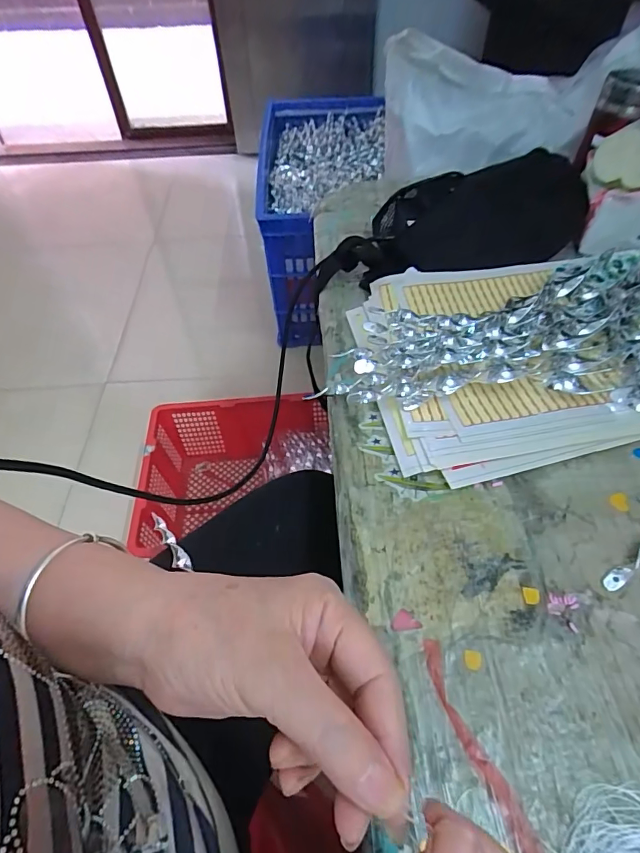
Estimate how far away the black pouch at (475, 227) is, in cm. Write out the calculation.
Edge pixels: (372, 233), (589, 199)
Physical size ≈ 26.5 cm
Apparent size = sqrt((589 - 372)^2 + (233 - 199)^2) = 220 px
Focal length ≈ 460 px
Distance from the camera = focal length * physical size / apparent size = 460 * 26.5 / 220 = 55.4 cm
